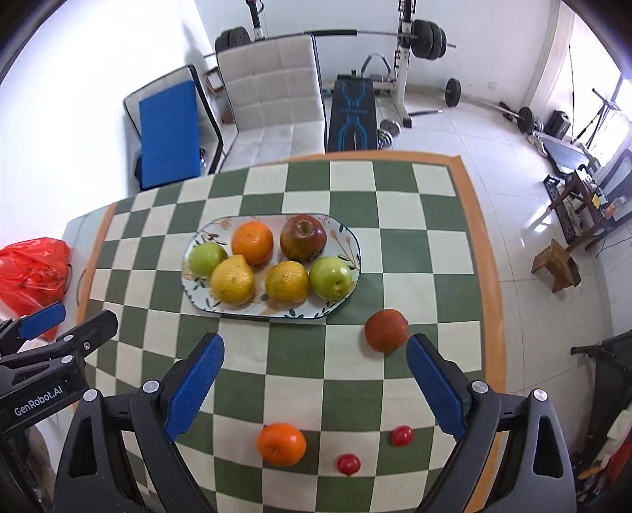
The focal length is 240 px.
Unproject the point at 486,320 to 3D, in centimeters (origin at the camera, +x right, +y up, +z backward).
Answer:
(26.6, -8.0, -30.0)

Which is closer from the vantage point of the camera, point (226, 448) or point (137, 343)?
point (226, 448)

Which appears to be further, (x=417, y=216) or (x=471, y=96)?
(x=471, y=96)

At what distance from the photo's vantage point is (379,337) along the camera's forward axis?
27.3 centimetres

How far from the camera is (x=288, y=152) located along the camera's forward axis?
0.874 metres

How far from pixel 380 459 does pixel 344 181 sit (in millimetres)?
454

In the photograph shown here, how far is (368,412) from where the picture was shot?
0.279 metres

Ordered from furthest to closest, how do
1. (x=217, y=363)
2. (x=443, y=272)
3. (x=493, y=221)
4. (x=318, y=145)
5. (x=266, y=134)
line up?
(x=493, y=221) → (x=266, y=134) → (x=318, y=145) → (x=443, y=272) → (x=217, y=363)

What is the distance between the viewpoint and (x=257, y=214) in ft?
1.341

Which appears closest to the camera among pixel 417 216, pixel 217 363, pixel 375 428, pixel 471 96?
pixel 217 363

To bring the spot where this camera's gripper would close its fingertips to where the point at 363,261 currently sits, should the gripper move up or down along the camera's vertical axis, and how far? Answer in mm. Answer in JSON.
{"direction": "up", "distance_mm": 46}

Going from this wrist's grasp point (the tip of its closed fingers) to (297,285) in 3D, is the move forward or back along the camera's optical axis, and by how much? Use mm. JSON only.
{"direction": "forward", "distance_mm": 168}

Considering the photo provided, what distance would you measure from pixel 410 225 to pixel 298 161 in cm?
24.9

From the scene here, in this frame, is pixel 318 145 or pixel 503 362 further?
pixel 318 145

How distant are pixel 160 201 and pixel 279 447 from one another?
1.731 feet

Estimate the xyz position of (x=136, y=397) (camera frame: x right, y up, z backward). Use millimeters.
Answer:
(-61, -45, -58)

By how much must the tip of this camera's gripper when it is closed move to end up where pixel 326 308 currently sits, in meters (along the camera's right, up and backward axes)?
(0.014, -0.016, -0.186)

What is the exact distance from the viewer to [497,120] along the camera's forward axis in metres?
1.511

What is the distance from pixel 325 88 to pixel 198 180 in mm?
1828

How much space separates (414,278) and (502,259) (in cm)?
114.5

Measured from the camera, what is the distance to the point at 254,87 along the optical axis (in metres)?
0.784

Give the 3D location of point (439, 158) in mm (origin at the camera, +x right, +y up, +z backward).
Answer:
(258, 227, -420)

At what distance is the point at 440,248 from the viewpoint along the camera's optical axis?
35.1 centimetres

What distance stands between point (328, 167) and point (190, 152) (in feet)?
2.323

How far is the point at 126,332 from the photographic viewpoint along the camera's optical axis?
35.5 cm

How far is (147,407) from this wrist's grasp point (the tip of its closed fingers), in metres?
0.092

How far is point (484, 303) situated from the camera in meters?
0.310
